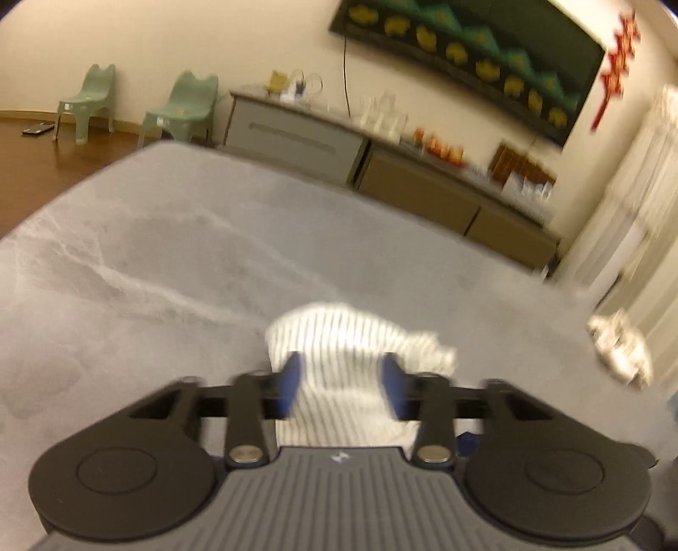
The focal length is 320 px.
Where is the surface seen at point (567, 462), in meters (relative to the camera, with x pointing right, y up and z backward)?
(0.051, -0.038, -0.050)

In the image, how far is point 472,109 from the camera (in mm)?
1405

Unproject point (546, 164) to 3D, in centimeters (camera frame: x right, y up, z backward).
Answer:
(125.4, 77.2, -153.3)

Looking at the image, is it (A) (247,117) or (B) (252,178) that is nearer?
(B) (252,178)

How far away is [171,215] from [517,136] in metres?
1.850

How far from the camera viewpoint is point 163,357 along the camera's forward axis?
0.179m

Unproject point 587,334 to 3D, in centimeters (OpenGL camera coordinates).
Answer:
(49.6, -8.7, -49.5)

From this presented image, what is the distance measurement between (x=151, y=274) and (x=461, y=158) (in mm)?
1671

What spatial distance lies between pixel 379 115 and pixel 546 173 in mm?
1096

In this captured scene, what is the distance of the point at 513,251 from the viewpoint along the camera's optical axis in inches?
58.27

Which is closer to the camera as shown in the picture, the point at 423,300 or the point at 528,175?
the point at 423,300

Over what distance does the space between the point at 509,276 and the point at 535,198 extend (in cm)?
109.6

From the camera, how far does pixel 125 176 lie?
32.6 cm

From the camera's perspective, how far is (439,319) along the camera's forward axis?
0.338 m

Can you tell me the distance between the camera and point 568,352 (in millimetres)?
404

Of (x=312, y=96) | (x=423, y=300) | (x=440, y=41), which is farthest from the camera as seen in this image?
(x=312, y=96)

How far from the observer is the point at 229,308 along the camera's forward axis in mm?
234

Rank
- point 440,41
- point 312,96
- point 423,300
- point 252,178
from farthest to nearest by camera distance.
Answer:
1. point 312,96
2. point 440,41
3. point 252,178
4. point 423,300

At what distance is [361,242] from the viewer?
15.87 inches

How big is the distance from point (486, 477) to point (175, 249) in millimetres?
286

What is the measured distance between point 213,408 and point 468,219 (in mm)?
1519

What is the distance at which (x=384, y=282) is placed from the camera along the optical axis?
0.351 meters
